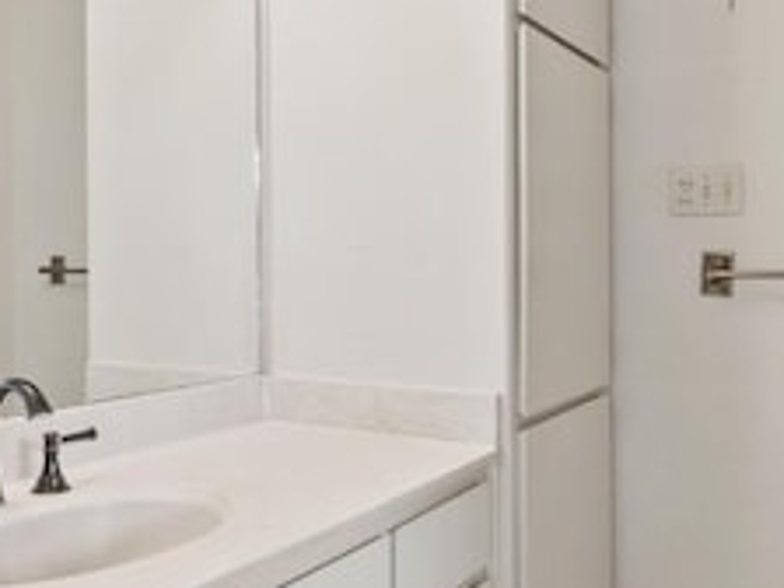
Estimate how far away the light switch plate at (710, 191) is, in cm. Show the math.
Edge pixels: (667, 191), (744, 191)
Real size ≈ 18.0 cm
Size in pixels = 744 − 667 = 77 px
Focal length ≈ 900 px
Distance = focal length × real size / size in pixels = 900 × 18.0 / 77 = 210.4 cm
